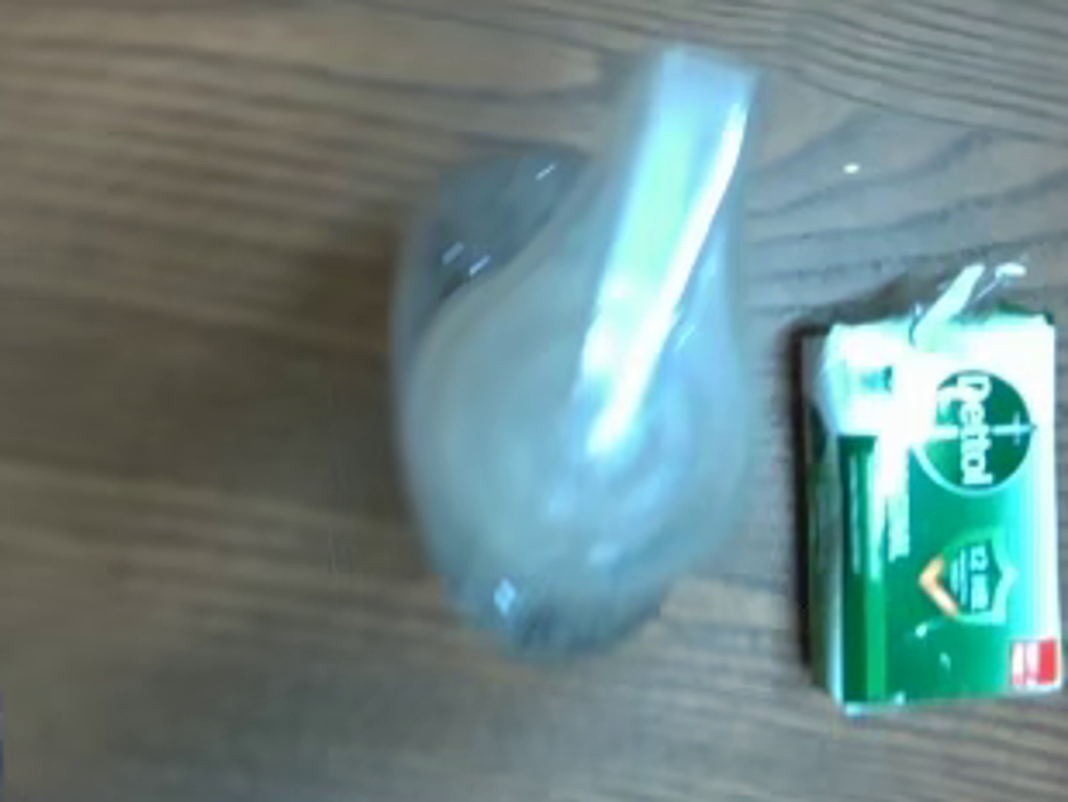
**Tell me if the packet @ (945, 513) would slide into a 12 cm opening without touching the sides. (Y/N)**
Y

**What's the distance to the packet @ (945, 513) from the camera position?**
Close to 25.3 cm.

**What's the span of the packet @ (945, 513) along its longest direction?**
9.1 cm, roughly.

